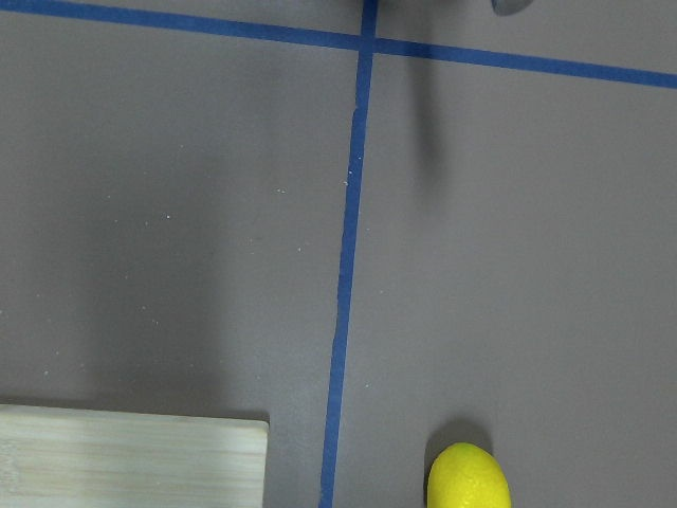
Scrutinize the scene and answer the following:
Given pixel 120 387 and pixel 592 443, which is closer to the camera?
pixel 120 387

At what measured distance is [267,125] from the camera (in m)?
0.332

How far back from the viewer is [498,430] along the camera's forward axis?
36.3cm

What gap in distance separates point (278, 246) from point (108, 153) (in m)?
0.128

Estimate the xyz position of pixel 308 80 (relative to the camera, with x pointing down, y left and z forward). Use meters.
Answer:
(-0.116, 0.021, 0.332)

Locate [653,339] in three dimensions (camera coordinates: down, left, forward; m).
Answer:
(0.065, -0.236, 0.367)

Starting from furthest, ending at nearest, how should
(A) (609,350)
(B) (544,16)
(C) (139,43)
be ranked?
(A) (609,350)
(B) (544,16)
(C) (139,43)

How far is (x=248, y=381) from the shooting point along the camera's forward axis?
13.58 inches

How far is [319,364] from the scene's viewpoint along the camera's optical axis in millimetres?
348

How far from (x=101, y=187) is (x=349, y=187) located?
16.7 cm

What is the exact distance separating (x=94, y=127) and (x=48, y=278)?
0.106m

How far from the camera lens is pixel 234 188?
0.334 meters

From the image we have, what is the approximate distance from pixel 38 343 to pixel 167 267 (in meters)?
0.101

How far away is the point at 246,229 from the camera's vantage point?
337mm

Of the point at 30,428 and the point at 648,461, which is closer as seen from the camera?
the point at 30,428

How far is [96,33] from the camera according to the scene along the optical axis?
0.318 meters

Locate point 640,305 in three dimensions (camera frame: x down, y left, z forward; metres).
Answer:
(0.039, -0.224, 0.364)

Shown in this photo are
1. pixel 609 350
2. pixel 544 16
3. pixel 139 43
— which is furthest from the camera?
pixel 609 350

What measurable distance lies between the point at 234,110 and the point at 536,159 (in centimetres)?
21.4

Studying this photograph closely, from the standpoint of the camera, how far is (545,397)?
364mm

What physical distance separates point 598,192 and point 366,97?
18.1cm

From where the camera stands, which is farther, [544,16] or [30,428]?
[544,16]

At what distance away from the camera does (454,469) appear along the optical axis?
33.3 centimetres
